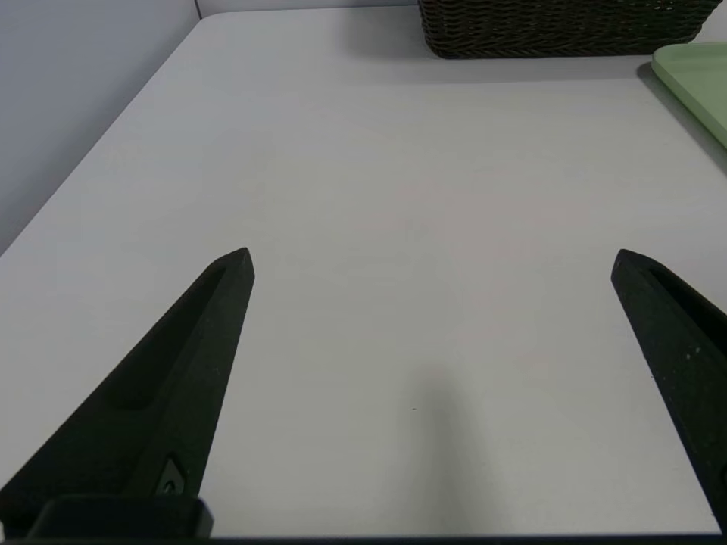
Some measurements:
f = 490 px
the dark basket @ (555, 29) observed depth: 406 millimetres
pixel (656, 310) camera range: 98 millimetres
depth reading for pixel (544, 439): 180 millimetres
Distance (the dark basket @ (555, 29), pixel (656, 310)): 389 millimetres
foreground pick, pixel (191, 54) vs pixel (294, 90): pixel (294, 90)
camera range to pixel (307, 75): 435 millimetres
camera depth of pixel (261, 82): 428 millimetres
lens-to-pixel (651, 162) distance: 301 millimetres
